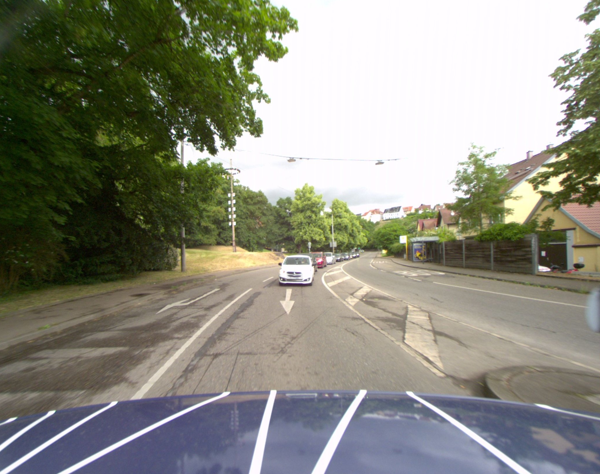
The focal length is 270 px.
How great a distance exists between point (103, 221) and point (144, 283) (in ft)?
12.2

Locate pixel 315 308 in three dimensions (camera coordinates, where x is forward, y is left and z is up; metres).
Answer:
(7.91, -0.43, -2.16)

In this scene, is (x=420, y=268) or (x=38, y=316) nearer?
(x=38, y=316)

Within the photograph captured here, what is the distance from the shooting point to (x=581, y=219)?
79.1 feet

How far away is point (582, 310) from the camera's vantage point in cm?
778

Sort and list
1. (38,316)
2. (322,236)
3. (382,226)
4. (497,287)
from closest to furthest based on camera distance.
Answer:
(38,316) < (497,287) < (322,236) < (382,226)

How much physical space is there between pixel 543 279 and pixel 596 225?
16066 millimetres

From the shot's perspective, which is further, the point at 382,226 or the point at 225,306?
the point at 382,226

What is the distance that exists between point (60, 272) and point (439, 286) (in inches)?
705

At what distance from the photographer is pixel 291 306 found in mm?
8192

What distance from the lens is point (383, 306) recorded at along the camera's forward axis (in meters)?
8.34

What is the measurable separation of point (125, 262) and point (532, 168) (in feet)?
134

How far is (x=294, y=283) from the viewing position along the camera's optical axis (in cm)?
1234

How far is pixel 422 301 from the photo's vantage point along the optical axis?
9.34 metres

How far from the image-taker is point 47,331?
202 inches

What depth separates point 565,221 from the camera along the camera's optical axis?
25.0 m

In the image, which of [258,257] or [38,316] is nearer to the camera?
[38,316]

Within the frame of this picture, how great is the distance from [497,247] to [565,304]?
910 cm

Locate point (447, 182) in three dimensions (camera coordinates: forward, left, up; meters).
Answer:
(19.29, -9.75, 3.57)

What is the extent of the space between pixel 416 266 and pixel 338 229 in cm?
4350

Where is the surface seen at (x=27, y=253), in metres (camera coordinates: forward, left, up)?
(8.49, 9.72, -0.55)

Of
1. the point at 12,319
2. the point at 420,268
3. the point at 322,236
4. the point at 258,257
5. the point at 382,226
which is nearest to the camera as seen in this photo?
the point at 12,319

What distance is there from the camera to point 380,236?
5913 centimetres
